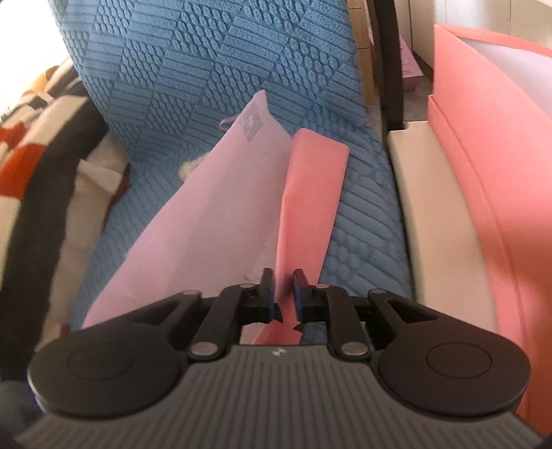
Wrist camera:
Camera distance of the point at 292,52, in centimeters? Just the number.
21.4

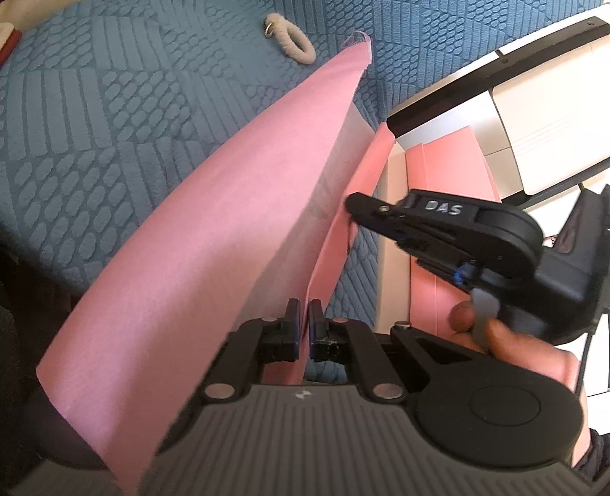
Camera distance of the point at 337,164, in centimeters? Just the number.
27.2

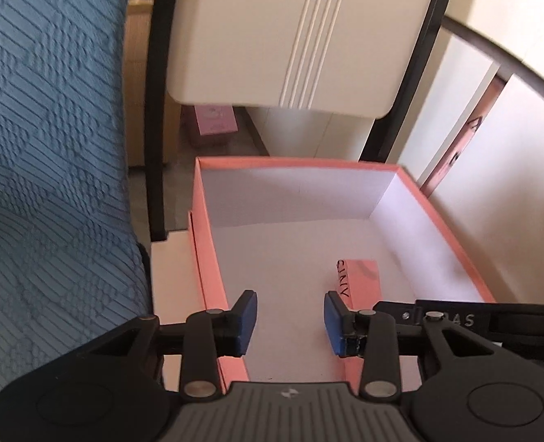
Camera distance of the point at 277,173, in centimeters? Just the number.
38.5

